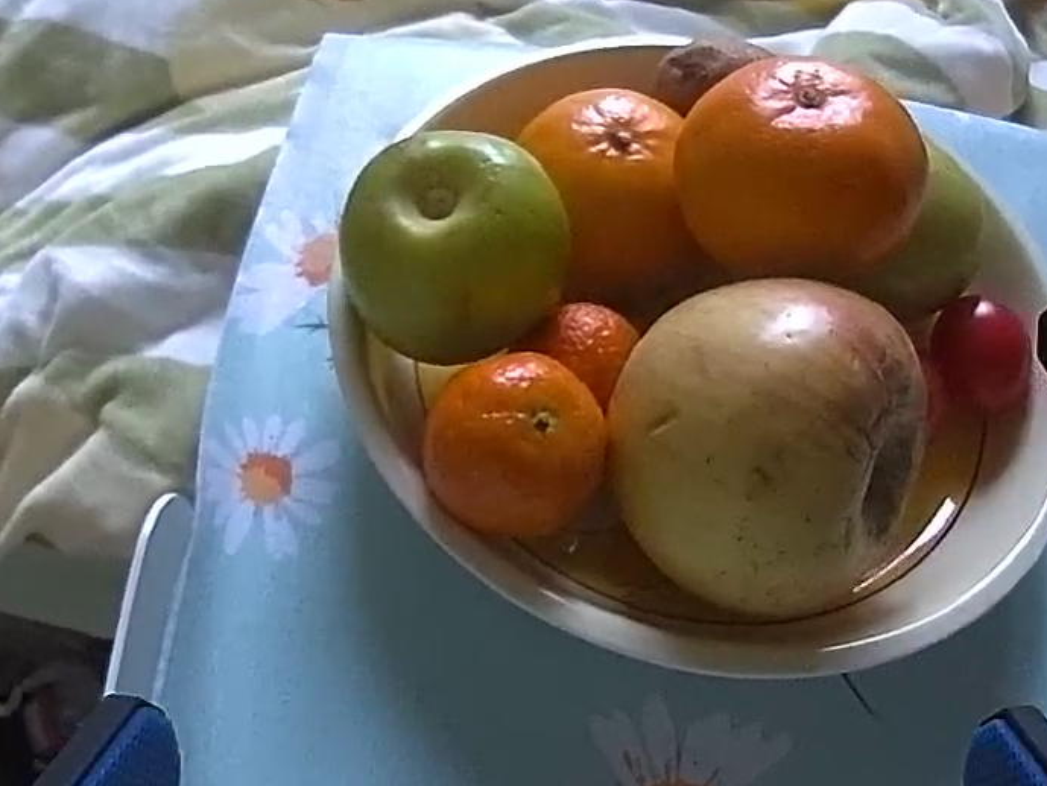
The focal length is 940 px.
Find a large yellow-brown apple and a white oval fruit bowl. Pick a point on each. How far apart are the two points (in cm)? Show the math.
Large yellow-brown apple: pixel (772, 411), depth ≈ 16.6 cm
White oval fruit bowl: pixel (991, 493), depth ≈ 23.0 cm
Gap across the image ≈ 7.7 cm
Depth gap = 23.0 - 16.6 = 6.4 cm
Total distance = sqrt(gap across the image^2 + depth gap^2) = sqrt(7.7^2 + 6.4^2) = 10.0 cm
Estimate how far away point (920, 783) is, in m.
0.207
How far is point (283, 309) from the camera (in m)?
0.255
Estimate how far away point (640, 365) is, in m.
0.185
